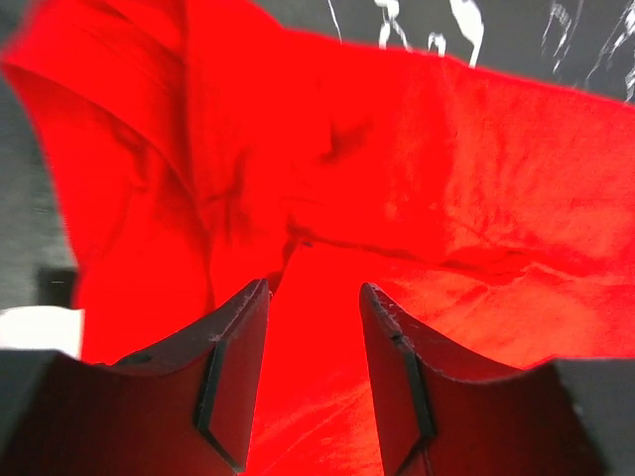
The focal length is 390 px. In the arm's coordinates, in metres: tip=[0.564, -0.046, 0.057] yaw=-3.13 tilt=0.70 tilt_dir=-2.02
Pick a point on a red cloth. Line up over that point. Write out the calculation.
Red cloth: pixel (228, 149)
Spot straight below the gripper: (292, 269)
Error right in the picture ~ -0.026 m
Error up in the picture ~ 0.052 m
Picture right, in the arm's axes = (cos(yaw), sin(yaw)) = (cos(-3.13), sin(-3.13)) = (-1.000, -0.012)
Picture up, in the arm's axes = (-sin(yaw), cos(yaw)) = (0.012, -1.000)
Move = error right * picture right + error up * picture up = -0.026 * (-1.000, -0.012) + 0.052 * (0.012, -1.000) = (0.027, -0.052) m
New position = tip + move = (0.564, -0.046) + (0.027, -0.052) = (0.591, -0.098) m
Length of the move = sqrt(0.027**2 + (-0.052)**2) = 0.059 m
Lined up to begin with (within 0.02 m)? 0.059 >= 0.02, so no
